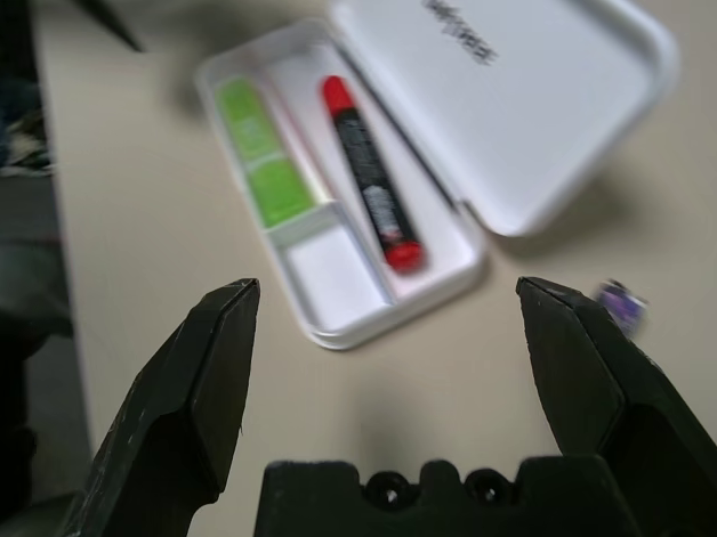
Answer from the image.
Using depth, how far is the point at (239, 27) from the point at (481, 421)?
28.5 cm

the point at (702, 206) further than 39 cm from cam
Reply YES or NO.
NO

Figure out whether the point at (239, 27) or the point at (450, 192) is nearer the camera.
The point at (450, 192)

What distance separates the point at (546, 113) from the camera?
16.2 cm

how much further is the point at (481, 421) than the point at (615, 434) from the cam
9.1 cm

